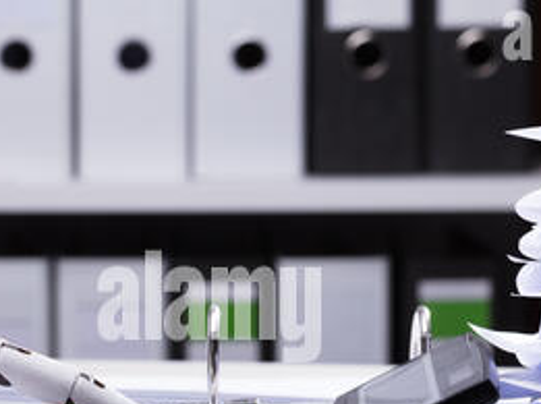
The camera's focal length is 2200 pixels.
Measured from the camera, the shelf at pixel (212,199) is 151 cm away.
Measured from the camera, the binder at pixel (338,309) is 151 cm away.
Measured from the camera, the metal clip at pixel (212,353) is 97 cm away.
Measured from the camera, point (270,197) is 151 cm away.
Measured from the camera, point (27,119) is 152 cm away.
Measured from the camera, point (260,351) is 150 cm away.
